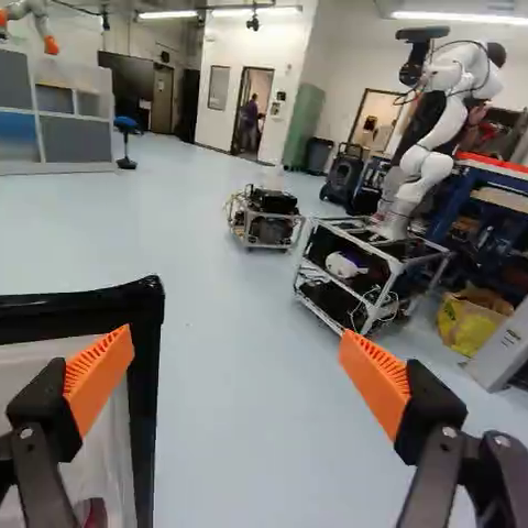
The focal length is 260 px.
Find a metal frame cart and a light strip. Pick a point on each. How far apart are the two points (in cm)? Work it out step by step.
Metal frame cart: at (374, 297), depth ≈ 135.2 cm
Light strip: at (403, 15), depth ≈ 471.2 cm
Difference in the image plane ≈ 548.2 cm
Depth difference = 471.2 − 135.2 = 336.0 cm
Straight-line distance = √(difference in the image plane² + depth difference²) = √(548.2² + 336.0²) = 643.0 cm
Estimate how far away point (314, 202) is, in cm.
436.4
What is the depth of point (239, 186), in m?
4.28
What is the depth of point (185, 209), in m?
2.86
